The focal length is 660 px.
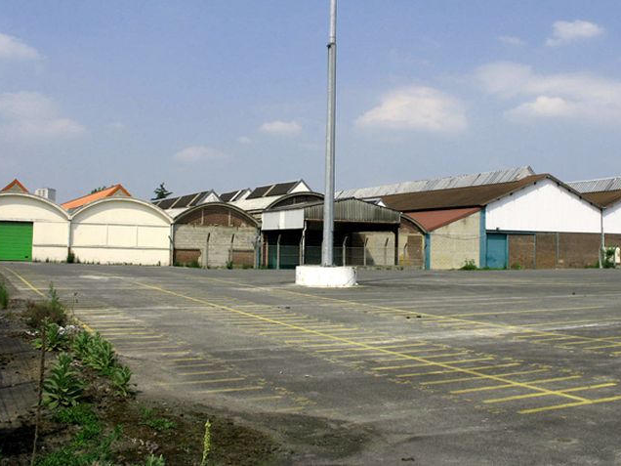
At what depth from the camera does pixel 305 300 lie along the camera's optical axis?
2255 centimetres

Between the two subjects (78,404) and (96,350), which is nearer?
(78,404)

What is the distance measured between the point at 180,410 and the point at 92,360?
7.98ft

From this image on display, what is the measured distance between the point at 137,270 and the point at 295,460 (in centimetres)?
3843

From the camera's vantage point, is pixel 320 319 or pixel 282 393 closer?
pixel 282 393

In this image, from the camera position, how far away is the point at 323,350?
12.4 meters

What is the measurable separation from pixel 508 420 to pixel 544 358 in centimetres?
465

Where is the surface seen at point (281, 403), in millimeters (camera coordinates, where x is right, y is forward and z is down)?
(-360, 8275, 2144)

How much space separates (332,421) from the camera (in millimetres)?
7453

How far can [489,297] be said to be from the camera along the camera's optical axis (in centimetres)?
2481

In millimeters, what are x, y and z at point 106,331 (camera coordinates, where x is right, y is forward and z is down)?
(-4424, 14480, 2146)

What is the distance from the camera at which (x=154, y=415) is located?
733cm

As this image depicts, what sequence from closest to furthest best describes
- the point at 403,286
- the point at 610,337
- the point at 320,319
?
the point at 610,337 < the point at 320,319 < the point at 403,286

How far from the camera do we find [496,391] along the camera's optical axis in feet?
29.5

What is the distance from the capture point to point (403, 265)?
179 feet

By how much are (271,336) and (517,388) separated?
242 inches

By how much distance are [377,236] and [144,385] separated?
47.8 metres

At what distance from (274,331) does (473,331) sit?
15.0ft

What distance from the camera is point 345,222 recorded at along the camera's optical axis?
1972 inches

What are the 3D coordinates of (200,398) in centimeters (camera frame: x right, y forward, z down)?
(-141, 852, 212)

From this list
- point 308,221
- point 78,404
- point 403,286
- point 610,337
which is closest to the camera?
point 78,404

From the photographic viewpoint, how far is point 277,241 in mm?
54656

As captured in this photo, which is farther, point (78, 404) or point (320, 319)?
point (320, 319)
